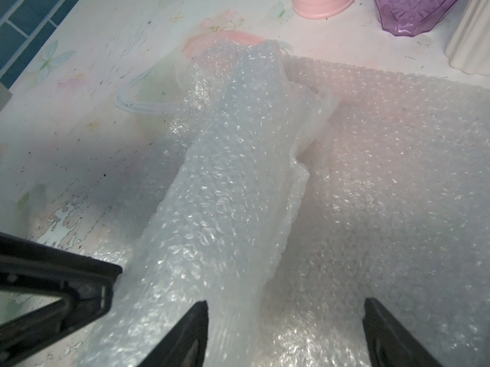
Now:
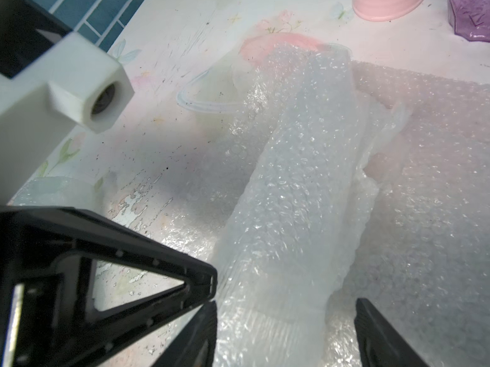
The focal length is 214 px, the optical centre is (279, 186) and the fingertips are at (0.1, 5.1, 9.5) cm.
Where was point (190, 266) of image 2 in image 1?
[69, 279]
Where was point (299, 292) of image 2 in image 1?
[221, 285]
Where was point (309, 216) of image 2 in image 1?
[232, 204]
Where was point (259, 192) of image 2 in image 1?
[180, 185]
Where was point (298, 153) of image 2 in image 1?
[223, 142]
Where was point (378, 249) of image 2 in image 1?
[318, 236]
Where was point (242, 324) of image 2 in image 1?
[152, 327]
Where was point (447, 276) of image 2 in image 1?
[381, 254]
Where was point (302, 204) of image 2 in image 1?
[225, 194]
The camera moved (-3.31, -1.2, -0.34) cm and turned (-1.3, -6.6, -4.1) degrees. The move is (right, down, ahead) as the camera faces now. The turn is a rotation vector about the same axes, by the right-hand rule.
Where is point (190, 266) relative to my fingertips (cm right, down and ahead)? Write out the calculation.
Match in image 1: (69, 279)
Lens distortion: small
With the camera's turn undone = (69, 279) rotated by (1.3, 6.6, 4.1) degrees = (109, 252)
Shift in x = 109 - 190 = -81 px
Pixels from centre = 109 - 279 = -170 px
Depth = (focal length × move right - pixels from centre × move ahead) / shift = (214 × (-3.31) - (-170) × (-0.34)) / (-81) = (-708.34 - 57.8) / (-81) = -766.14 / (-81) = 9.5 cm
Right of the camera ≈ -4.0 cm
Down from the camera ≈ 3.3 cm
Offset = (right, down, depth) - fingertips = (-4.0, 3.3, 9.5) - (0.1, 5.1, 9.5) = (-4.1, -1.8, 0.0) cm
Between the fingers? maybe
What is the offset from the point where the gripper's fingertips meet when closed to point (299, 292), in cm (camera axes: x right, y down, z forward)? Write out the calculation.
Match in image 1: (221, 285)
Lens distortion: small
With the camera's turn undone = (221, 285) rotated by (1.3, 6.6, 4.1) degrees = (241, 273)
Shift in x = 241 - 299 = -58 px
Pixels from centre = 241 - 279 = -38 px
Depth = (focal length × move right - pixels from centre × move ahead) / shift = (214 × (-3.31) - (-38) × (-0.34)) / (-58) = (-708.34 - 12.92) / (-58) = -721.26 / (-58) = 12.4 cm
Right of the camera ≈ 1.1 cm
Down from the camera ≈ 5.7 cm
Offset = (right, down, depth) - fingertips = (1.1, 5.7, 12.4) - (0.1, 5.1, 9.5) = (1.0, 0.6, 2.9) cm
Between the fingers? no
